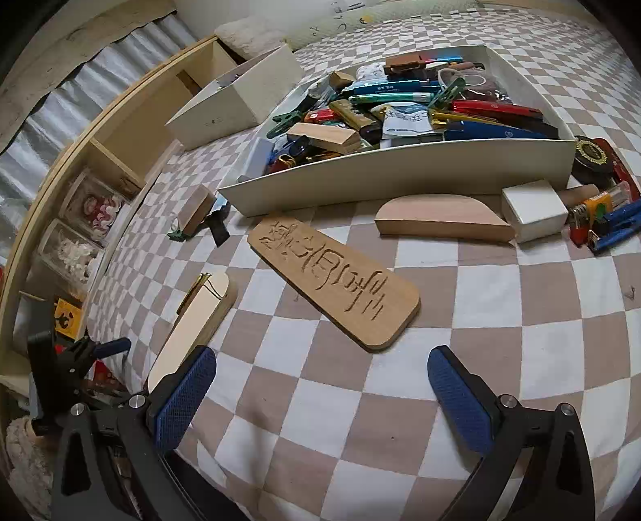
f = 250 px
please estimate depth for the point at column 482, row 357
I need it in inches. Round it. That's 4 inches.
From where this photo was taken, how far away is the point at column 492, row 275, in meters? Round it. Depth: 0.11 meters.
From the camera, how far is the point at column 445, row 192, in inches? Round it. It's 6 inches away.
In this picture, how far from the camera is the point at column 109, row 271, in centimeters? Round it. The depth is 44 centimeters.
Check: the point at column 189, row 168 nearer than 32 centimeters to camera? No
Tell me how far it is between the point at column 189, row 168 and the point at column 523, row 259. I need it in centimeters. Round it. Straight line: 60 centimeters.
